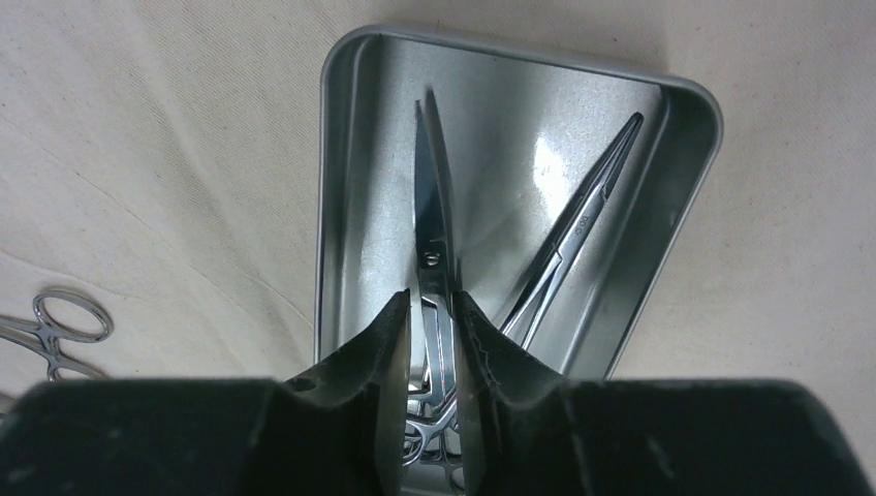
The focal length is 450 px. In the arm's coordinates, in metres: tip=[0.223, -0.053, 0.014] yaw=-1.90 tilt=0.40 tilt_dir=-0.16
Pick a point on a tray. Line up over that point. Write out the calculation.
Tray: pixel (536, 107)
Where the gripper would land: (430, 299)
Gap right in the picture ≈ 0.030 m
Gap up in the picture ≈ 0.062 m
Picture right, in the arm's axes = (cos(yaw), sin(yaw)) = (cos(-1.90), sin(-1.90)) = (-0.323, -0.946)
Picture up, in the arm's axes = (-sin(yaw), cos(yaw)) = (0.946, -0.323)
Move = gap right × picture right + gap up × picture up = 0.030 × (-0.323, -0.946) + 0.062 × (0.946, -0.323) = (0.049, -0.048) m
New position = tip + move = (0.223, -0.053) + (0.049, -0.048) = (0.272, -0.101) m
Distance to move = √(0.049² + (-0.048)²) = 0.069 m
Lined up to begin with (within 0.02 m)? 0.069 ≥ 0.02, so no
